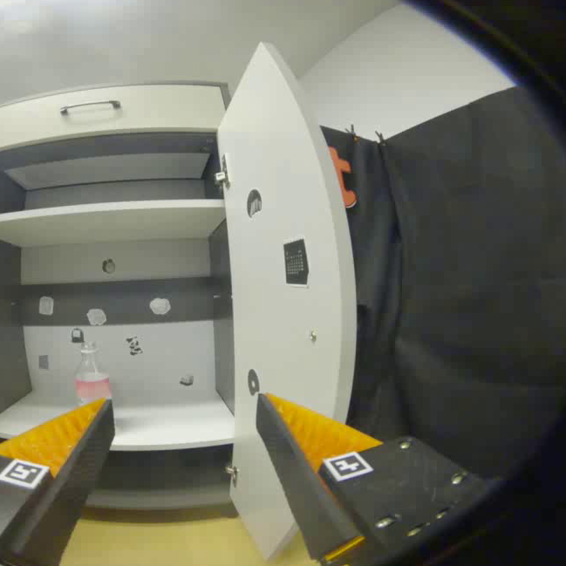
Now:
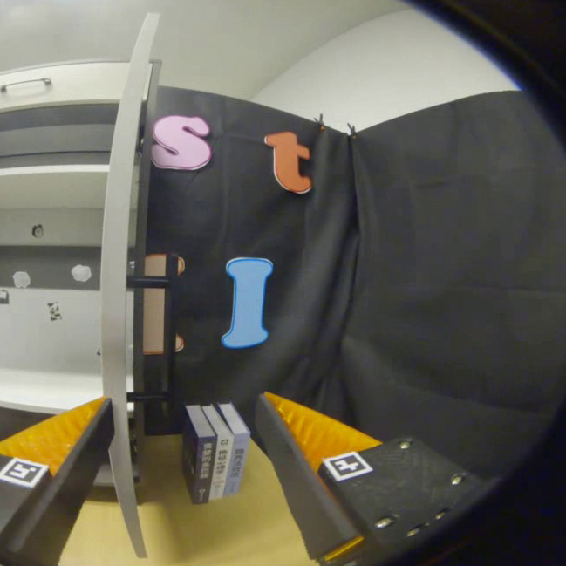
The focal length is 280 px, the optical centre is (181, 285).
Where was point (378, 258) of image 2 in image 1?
[421, 263]
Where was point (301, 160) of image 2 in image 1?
[344, 174]
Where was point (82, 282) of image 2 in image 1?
[162, 315]
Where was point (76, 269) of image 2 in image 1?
[154, 303]
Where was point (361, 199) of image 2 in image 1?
[399, 207]
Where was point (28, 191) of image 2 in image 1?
[99, 228]
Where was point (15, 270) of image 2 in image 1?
[88, 308]
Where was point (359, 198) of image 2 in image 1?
[397, 206]
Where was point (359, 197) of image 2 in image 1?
[397, 205]
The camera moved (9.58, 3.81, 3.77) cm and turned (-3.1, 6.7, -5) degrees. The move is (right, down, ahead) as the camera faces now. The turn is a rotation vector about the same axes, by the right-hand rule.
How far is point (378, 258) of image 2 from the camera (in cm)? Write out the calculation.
Match in image 1: (421, 263)
Lens distortion: too large to triangulate
Estimated depth ~ 68.5 cm
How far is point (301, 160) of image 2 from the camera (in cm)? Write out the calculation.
Match in image 1: (344, 174)
Lens distortion: too large to triangulate
Estimated depth ~ 77.5 cm
